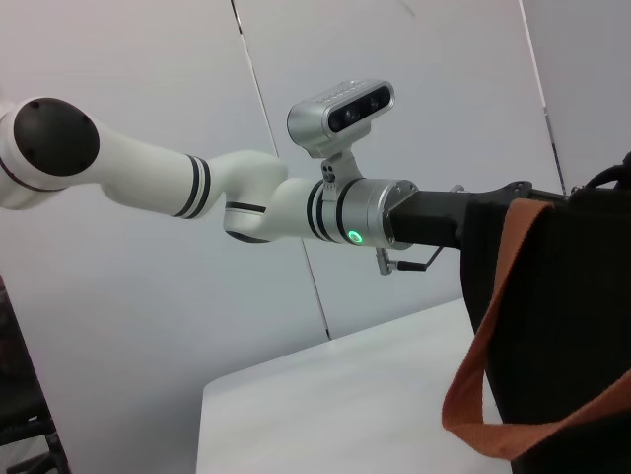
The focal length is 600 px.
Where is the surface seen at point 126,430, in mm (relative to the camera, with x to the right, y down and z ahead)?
(-273, 268, 843)

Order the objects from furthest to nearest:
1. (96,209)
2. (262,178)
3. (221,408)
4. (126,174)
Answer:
1. (96,209)
2. (221,408)
3. (262,178)
4. (126,174)

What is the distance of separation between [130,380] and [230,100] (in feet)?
1.354

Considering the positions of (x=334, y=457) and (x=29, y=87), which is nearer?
(x=334, y=457)

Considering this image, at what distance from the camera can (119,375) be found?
32.85 inches

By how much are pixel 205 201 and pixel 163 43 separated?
0.357m

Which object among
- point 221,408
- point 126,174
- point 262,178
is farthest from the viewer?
point 221,408

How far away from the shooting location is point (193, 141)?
0.821m

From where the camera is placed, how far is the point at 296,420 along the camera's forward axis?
0.606 m

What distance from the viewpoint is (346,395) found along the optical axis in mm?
636

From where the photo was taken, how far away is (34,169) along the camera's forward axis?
0.437 meters

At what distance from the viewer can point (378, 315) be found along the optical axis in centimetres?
88.5

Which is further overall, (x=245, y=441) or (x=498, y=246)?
(x=245, y=441)

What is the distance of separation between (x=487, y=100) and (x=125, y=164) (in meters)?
0.581

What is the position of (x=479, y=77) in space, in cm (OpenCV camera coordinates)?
(22.9, -23.4, 87.5)

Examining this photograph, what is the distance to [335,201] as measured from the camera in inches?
19.86

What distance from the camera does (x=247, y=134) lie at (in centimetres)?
83.1

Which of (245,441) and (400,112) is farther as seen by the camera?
(400,112)

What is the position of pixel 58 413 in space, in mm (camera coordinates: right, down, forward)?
(-361, 239, 826)

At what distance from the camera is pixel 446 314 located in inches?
32.62

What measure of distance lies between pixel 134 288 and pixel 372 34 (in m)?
0.485

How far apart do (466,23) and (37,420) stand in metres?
2.188

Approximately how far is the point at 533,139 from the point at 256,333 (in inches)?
19.69
